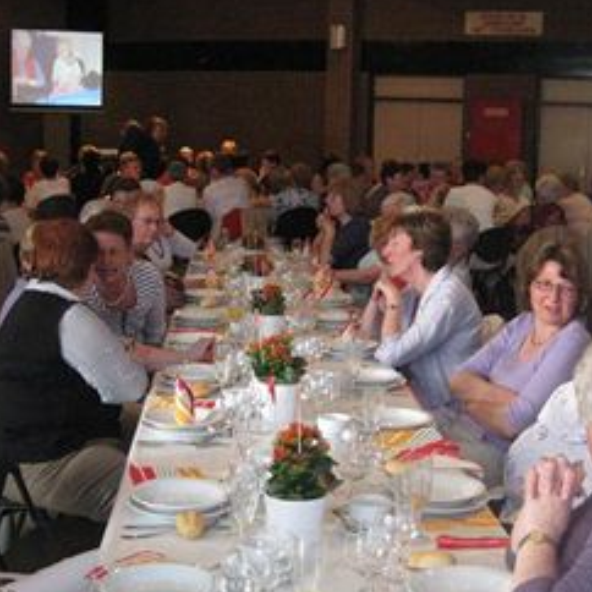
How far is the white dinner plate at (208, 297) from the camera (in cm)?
671.9
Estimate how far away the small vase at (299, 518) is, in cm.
247.9
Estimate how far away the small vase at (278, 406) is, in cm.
346.5
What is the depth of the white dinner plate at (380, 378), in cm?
439.3
